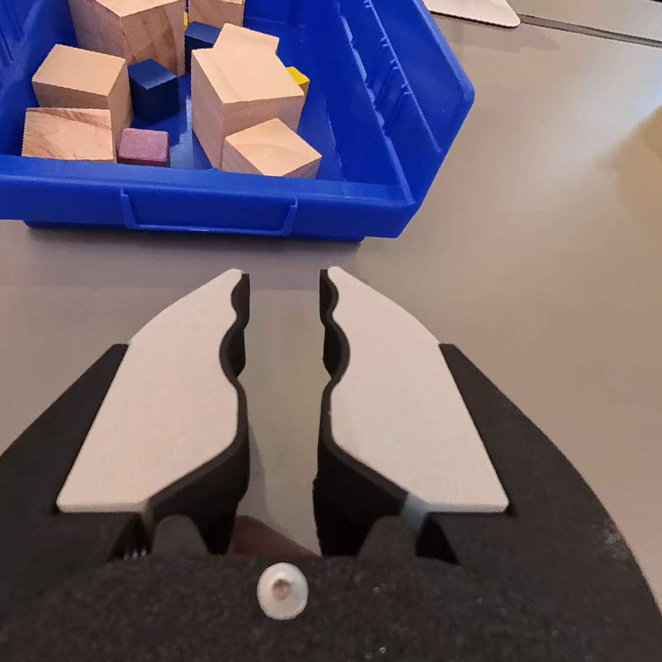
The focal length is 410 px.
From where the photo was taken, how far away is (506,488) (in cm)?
7.0

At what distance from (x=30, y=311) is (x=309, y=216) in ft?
0.46

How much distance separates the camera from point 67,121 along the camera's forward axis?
18.5 cm

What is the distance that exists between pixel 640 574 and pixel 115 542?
70mm

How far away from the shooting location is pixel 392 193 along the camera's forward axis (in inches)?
8.25

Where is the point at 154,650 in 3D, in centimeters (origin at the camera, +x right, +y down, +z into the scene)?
(-1.9, 3.4, 4.5)

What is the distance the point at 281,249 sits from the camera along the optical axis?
0.775 feet

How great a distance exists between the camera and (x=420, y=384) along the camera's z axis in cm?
8.7

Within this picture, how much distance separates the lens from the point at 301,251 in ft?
0.79

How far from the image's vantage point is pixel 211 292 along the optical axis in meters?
0.11

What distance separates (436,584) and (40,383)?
176 mm

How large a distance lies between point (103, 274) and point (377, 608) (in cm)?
19.9

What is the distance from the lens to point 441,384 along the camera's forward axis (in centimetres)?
8.7

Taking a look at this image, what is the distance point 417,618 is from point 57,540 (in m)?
0.05

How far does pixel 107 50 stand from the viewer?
0.790 feet

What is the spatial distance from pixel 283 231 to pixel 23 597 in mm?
180

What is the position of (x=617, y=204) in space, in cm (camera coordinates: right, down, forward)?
(22.8, -10.6, 35.3)

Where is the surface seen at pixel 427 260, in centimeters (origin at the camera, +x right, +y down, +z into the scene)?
(5.9, -4.7, 26.4)
